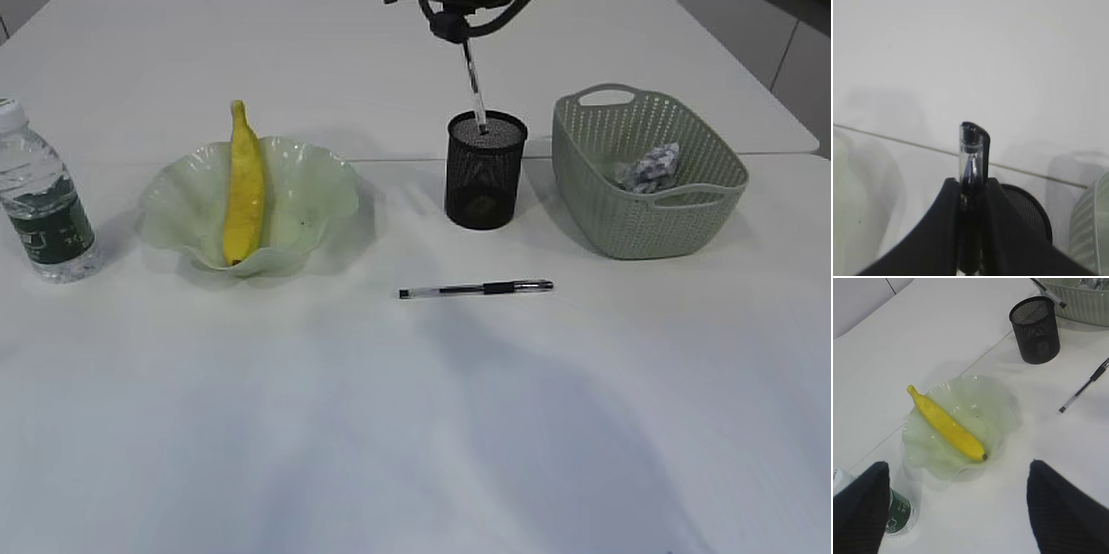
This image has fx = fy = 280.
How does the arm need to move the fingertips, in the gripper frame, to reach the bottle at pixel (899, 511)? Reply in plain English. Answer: 0.086 metres to the left, 0.235 metres down and 0.251 metres forward to get there.
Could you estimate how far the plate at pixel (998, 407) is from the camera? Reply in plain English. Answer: 0.531 metres.
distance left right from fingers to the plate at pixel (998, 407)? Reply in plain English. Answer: From here, 0.081 metres to the right.
